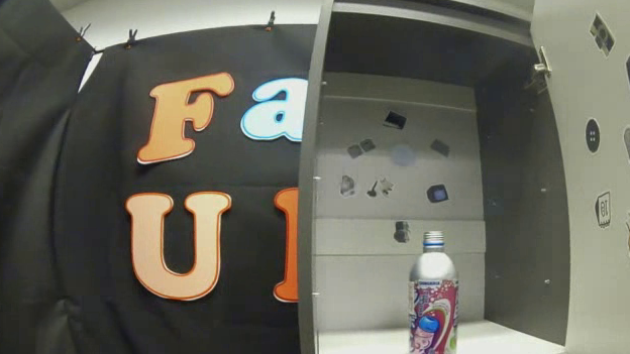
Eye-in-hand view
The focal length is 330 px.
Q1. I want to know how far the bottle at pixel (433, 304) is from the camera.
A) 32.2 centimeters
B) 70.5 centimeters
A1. A

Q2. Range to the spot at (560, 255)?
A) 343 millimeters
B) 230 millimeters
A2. A

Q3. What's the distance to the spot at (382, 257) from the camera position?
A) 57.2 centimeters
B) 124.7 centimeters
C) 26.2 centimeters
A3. A

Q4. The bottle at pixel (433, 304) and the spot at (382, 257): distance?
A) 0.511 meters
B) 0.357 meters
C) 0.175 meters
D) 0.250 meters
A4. D

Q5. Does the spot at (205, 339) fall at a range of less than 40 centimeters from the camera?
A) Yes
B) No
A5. B

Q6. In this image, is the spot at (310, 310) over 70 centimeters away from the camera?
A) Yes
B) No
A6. B

